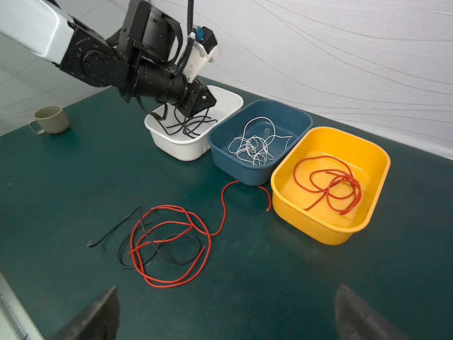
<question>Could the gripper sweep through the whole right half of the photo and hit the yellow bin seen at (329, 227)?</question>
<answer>Yes.</answer>
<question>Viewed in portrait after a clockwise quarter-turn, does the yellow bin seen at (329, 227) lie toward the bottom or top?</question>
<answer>Bottom.</answer>
